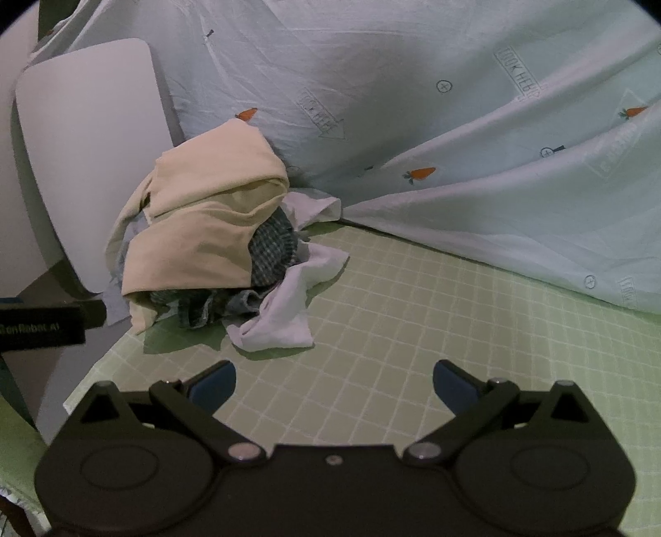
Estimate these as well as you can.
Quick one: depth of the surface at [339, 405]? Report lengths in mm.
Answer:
Depth: 370 mm.
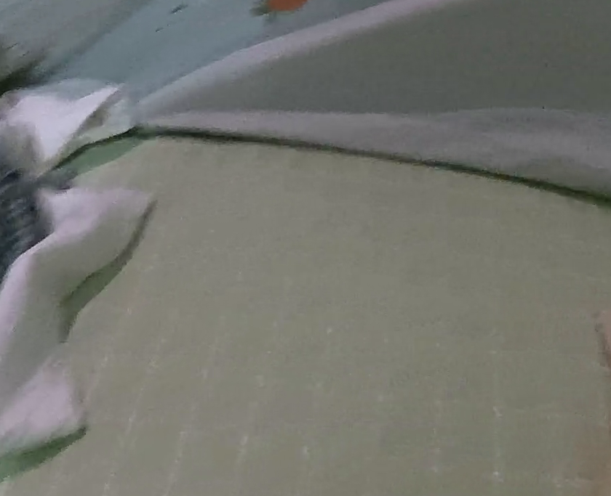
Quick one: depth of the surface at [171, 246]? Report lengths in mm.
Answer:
Depth: 437 mm.
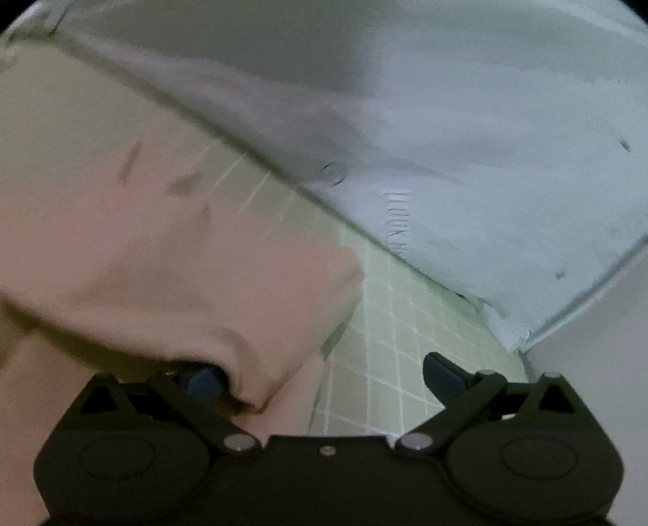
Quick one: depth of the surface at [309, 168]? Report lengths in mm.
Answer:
Depth: 342 mm.
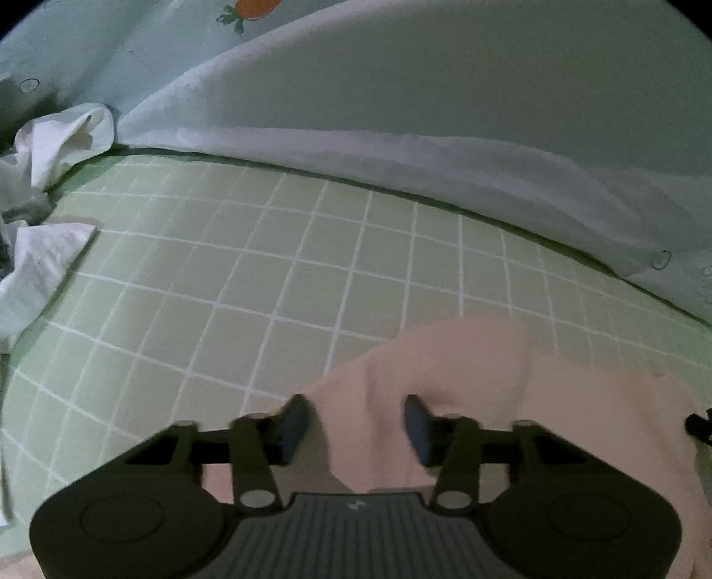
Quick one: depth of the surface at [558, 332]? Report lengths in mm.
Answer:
Depth: 204 mm.
